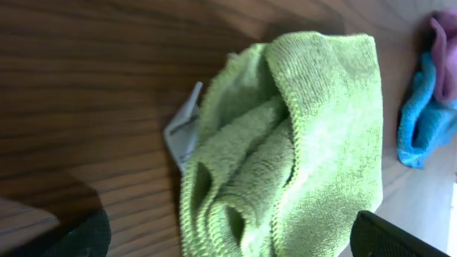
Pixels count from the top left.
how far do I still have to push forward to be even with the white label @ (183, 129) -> 38 mm forward.
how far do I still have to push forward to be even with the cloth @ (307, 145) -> 40 mm forward.
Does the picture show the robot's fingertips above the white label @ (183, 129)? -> No.
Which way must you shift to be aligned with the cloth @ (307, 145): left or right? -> Right, judging by the image.
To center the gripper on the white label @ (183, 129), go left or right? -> Confirmed: left.
